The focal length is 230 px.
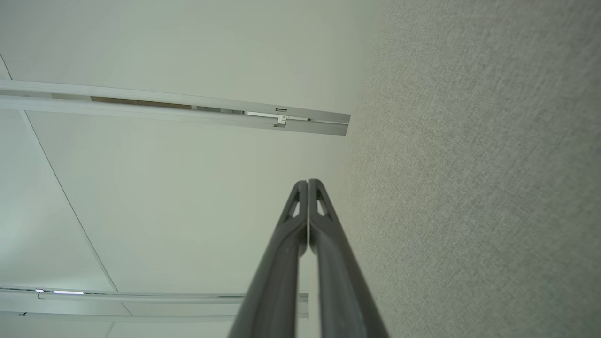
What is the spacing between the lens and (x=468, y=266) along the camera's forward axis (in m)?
0.154

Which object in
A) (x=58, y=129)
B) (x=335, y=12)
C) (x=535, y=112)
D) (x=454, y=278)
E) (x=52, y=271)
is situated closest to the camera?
(x=535, y=112)

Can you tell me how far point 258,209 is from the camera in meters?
0.913

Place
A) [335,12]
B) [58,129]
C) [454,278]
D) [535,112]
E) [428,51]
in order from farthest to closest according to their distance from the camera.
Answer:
[58,129], [335,12], [428,51], [454,278], [535,112]

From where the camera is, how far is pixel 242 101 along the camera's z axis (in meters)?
0.698

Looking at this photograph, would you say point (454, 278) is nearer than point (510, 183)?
No

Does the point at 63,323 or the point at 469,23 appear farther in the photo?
the point at 63,323

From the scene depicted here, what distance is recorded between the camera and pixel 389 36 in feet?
0.958

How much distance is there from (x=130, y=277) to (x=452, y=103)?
1374 mm

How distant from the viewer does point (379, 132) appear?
0.289 meters

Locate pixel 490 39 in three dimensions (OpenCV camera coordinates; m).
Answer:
(0.126, -0.085, 0.148)

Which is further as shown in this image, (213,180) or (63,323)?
(63,323)

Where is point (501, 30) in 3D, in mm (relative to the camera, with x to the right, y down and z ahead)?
(128, -87, 141)

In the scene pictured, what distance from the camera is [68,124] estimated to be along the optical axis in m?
0.667

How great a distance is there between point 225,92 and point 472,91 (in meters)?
0.644

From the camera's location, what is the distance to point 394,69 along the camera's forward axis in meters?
0.269

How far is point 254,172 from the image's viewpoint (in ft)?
2.701

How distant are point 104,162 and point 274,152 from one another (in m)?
0.559

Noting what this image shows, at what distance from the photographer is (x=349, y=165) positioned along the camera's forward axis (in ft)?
1.267

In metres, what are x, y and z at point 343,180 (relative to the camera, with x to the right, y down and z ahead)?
(0.076, 0.023, 0.402)

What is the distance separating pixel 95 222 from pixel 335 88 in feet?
3.317

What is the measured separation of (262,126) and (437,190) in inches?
24.34

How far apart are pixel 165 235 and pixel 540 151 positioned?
3.575ft
